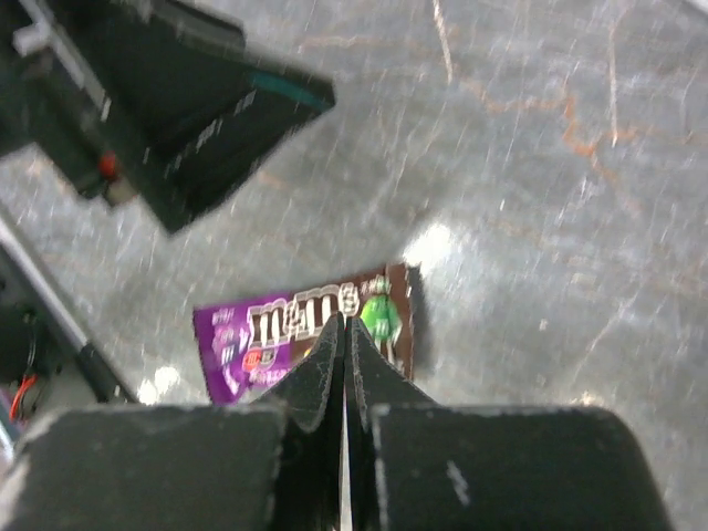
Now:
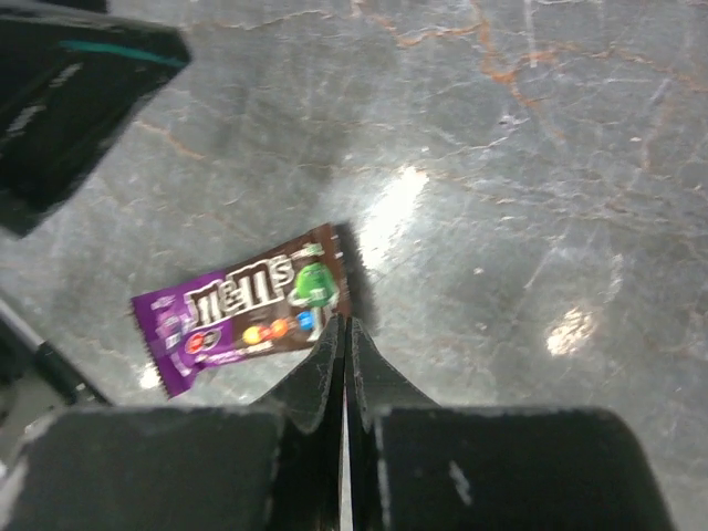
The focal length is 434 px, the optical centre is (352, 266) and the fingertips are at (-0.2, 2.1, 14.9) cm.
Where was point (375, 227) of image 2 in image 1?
[444, 271]
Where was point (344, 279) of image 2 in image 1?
[411, 318]
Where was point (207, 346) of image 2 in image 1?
[262, 365]
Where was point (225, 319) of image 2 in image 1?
[284, 340]
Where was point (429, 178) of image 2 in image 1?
[503, 232]
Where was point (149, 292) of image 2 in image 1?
[211, 305]
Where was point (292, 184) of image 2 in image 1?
[367, 221]
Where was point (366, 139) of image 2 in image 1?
[446, 189]
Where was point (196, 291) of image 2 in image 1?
[258, 309]
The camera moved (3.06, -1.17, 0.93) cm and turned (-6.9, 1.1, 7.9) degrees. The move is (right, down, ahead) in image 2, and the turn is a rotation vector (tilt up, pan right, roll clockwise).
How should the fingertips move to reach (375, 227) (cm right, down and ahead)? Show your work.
In image 1: (444, 271)
Lens distortion: small
With the camera's turn undone = (444, 271) rotated by (6.9, -1.1, -7.9) degrees = (432, 207)
Shift in x = 432 - 375 = 57 px
Pixels from centre = 432 - 352 = 80 px
Depth = (focal length * move right - pixels from centre * move ahead) / shift = (434 * 3.06 - 80 * 0.93) / 57 = (1328.04 - 74.4) / 57 = 1253.64 / 57 = 22.0 cm
Right of the camera = (x - centre x) * depth / focal length = (375 - 352) * 22.0 / 434 = 1.2 cm
Down from the camera = (y - centre y) * depth / focal length = (227 - 266) * 22.0 / 434 = -2.0 cm
From the fingertips = (right, down, depth) - fingertips = (1.2, -2.0, 22.0) - (-0.2, 2.1, 14.9) = (1.4, -4.1, 7.1) cm
Is that point where the fingertips would close? no
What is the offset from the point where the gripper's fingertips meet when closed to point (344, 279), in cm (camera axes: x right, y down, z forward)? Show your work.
In image 1: (411, 318)
Lens distortion: small
With the camera's turn undone = (411, 318) rotated by (6.9, -1.1, -7.9) degrees = (405, 258)
Shift in x = 405 - 344 = 61 px
Pixels from centre = 405 - 352 = 53 px
Depth = (focal length * move right - pixels from centre * move ahead) / shift = (434 * 3.06 - 53 * 0.93) / 61 = (1328.04 - 49.29) / 61 = 1278.75 / 61 = 21.0 cm
Right of the camera = (x - centre x) * depth / focal length = (344 - 352) * 21.0 / 434 = -0.4 cm
Down from the camera = (y - centre y) * depth / focal length = (279 - 266) * 21.0 / 434 = 0.6 cm
From the fingertips = (right, down, depth) - fingertips = (-0.4, 0.6, 21.0) - (-0.2, 2.1, 14.9) = (-0.2, -1.5, 6.1) cm
Is that point where the fingertips would close? no
